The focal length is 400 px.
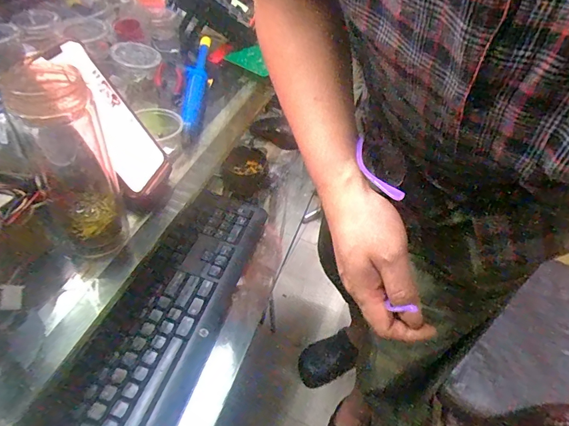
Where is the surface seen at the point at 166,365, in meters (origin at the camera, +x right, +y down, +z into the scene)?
(-0.132, 0.170, 0.441)

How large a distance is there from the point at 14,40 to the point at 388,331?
597 millimetres

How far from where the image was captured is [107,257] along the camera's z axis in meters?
0.409

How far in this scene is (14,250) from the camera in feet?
1.129

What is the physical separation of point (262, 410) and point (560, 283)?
32.79 inches

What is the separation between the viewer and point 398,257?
32.9 cm

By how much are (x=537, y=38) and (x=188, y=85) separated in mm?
545

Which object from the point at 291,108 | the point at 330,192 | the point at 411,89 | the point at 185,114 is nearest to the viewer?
the point at 411,89

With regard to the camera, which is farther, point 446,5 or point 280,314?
point 280,314

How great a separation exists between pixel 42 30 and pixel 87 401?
573 millimetres

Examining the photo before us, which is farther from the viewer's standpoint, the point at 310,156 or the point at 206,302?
the point at 206,302

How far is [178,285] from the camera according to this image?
516mm

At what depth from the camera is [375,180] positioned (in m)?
0.291

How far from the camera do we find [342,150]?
1.201 feet

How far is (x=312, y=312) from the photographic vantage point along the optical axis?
1.343 metres

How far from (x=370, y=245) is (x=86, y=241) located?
0.911ft

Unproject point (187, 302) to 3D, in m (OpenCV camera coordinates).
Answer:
(-0.123, 0.114, 0.501)

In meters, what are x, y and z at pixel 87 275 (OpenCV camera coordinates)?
(-0.196, 0.063, 0.393)

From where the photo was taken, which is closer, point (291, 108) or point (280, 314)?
point (291, 108)

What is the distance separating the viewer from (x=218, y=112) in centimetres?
65.4

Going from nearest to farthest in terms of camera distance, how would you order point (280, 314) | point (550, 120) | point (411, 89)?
1. point (550, 120)
2. point (411, 89)
3. point (280, 314)

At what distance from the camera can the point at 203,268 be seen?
542 millimetres

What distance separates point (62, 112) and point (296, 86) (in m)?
0.208
